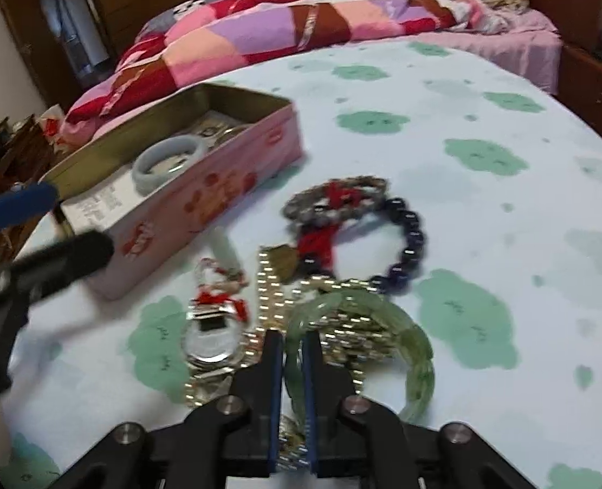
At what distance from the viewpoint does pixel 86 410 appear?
0.140 metres

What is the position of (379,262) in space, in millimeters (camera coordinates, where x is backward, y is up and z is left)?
(-187, -10, -45)

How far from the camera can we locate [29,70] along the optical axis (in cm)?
205.3

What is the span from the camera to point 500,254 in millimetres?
173

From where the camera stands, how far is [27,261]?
3.33 inches

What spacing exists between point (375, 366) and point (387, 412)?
0.074m

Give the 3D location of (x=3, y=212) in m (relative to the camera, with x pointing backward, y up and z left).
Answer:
(-0.122, 0.019, 0.156)

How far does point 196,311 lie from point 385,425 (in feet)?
0.402

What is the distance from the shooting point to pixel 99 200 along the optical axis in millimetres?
266

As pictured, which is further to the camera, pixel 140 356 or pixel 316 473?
pixel 140 356

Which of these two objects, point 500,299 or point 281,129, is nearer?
point 500,299

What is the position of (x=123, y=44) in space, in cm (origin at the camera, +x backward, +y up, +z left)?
(-251.0, 201.1, 172.3)

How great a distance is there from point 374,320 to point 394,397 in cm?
3.9

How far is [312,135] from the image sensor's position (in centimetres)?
28.8

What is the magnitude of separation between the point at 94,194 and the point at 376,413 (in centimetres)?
31.0

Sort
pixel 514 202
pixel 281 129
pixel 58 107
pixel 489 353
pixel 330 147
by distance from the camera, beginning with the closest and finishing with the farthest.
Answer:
1. pixel 489 353
2. pixel 514 202
3. pixel 281 129
4. pixel 330 147
5. pixel 58 107

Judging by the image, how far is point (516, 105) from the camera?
0.899 feet

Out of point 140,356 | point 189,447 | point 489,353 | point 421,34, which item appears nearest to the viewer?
point 189,447

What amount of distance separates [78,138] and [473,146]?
104.8cm

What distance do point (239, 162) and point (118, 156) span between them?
0.518 feet

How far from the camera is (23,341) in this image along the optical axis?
0.570ft

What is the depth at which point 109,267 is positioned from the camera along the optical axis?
17.8 centimetres

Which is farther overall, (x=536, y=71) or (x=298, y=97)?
(x=536, y=71)
